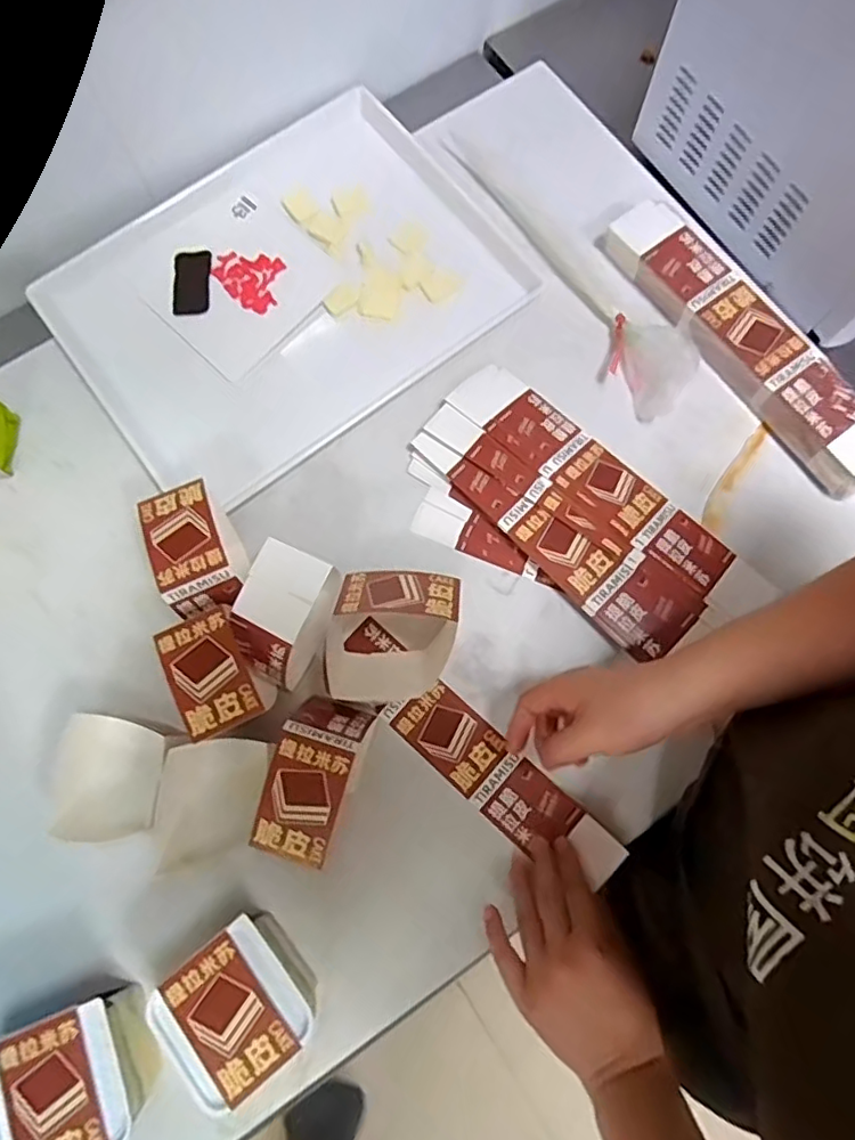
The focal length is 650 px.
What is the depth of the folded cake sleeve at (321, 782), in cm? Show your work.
Edges: (337, 701), (281, 858)
Physical size: about 13.4 cm
Size in the image = sqrt((337 - 281)^2 + (858 - 701)^2) = 167 px
Depth = focal length * physical size / size in the image = 650 * 13.4 / 167 = 52.2 cm
